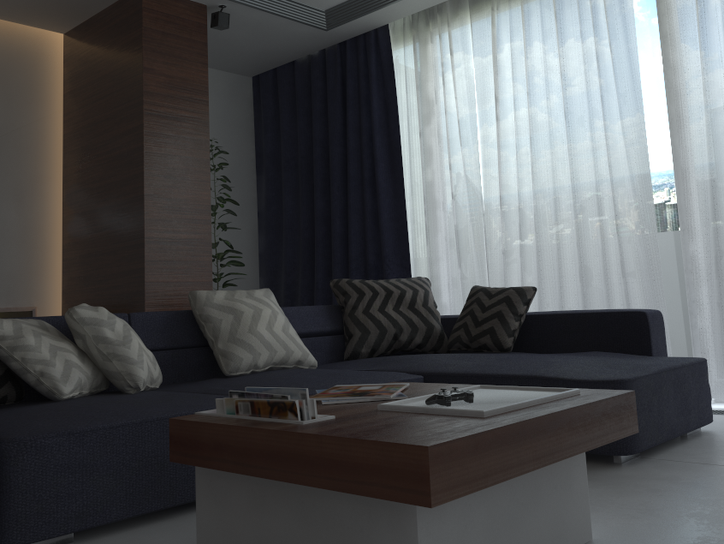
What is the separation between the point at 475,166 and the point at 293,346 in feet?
6.50

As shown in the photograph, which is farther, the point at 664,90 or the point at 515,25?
the point at 515,25

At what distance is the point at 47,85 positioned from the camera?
17.0 feet

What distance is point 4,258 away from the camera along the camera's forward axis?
16.2 feet

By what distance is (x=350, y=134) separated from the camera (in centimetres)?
546

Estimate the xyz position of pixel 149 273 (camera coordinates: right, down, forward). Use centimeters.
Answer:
(-121, 1, 437)

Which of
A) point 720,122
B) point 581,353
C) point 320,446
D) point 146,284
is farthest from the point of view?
point 146,284

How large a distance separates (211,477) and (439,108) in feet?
11.9

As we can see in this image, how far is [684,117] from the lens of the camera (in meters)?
3.81

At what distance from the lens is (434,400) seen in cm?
176

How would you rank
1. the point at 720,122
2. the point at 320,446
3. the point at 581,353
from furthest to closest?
the point at 720,122 → the point at 581,353 → the point at 320,446

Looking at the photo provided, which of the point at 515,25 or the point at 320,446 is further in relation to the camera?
the point at 515,25

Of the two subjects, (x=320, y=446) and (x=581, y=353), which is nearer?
(x=320, y=446)

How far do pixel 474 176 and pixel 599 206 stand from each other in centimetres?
91

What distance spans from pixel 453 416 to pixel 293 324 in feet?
7.61

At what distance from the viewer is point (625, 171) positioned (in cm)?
413

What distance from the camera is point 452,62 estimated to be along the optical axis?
4.89 metres

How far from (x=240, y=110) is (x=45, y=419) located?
14.3 feet

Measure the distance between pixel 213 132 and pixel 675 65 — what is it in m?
3.56

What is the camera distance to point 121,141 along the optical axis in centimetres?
457

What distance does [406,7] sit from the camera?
4914mm

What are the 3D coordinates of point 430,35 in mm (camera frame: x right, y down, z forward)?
(471, -1636, 5111)

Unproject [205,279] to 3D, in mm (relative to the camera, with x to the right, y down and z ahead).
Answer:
(-945, 43, 4639)
